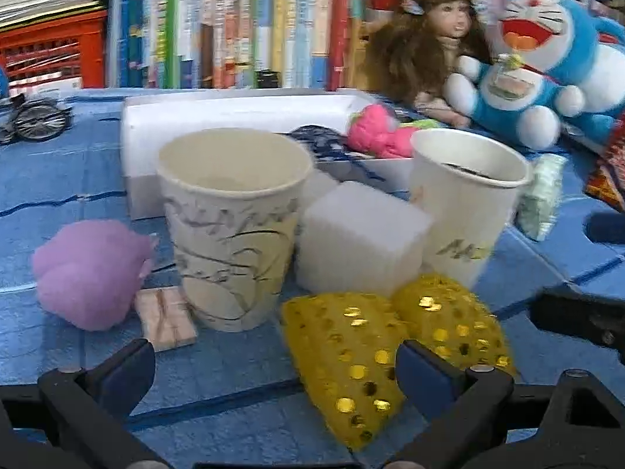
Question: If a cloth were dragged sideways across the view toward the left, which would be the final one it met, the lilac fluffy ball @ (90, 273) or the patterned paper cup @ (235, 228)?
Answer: the lilac fluffy ball

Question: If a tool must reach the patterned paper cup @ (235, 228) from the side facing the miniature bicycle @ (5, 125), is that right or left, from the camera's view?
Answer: left

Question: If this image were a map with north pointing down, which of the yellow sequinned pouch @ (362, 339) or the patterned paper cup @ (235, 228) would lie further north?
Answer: the yellow sequinned pouch

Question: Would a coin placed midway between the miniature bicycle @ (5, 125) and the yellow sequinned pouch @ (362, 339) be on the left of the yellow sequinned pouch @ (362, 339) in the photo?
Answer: yes

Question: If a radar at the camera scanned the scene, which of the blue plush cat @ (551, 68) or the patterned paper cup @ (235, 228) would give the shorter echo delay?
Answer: the patterned paper cup

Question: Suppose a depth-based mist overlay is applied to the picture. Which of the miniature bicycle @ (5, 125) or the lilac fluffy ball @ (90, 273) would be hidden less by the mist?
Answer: the lilac fluffy ball

